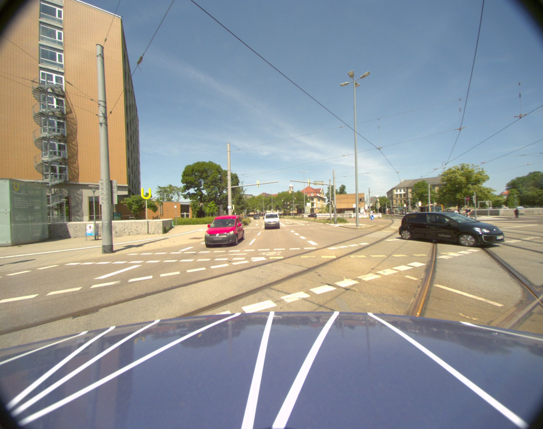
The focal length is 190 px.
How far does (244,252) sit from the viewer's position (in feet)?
30.2

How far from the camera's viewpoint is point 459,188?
3092 inches

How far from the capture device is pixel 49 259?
896cm

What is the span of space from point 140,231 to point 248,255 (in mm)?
14919

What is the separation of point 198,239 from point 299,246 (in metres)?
9.59

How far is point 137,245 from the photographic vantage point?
12601mm

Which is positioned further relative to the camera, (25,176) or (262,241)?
(25,176)

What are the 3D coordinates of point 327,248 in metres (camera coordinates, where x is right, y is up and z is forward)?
(2.52, -1.44, 8.76)

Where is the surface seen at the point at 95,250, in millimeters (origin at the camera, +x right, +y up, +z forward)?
(-10165, -1952, 10962)

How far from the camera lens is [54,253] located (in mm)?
10250

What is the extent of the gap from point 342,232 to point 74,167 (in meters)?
42.4

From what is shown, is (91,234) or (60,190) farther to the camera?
(60,190)

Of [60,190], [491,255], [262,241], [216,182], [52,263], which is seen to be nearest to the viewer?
[491,255]

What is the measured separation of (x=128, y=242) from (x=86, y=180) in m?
28.9

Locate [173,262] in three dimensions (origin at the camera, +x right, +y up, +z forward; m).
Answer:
(-4.00, -1.85, 7.71)

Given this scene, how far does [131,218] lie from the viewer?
38397mm

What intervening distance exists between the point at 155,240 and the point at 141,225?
179 inches

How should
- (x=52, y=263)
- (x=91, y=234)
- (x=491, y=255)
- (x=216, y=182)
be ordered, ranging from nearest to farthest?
(x=491, y=255), (x=52, y=263), (x=91, y=234), (x=216, y=182)

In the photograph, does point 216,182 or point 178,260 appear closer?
point 178,260

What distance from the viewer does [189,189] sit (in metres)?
64.2

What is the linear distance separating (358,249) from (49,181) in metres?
44.8

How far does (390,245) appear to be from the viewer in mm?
8918

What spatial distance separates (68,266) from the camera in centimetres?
785
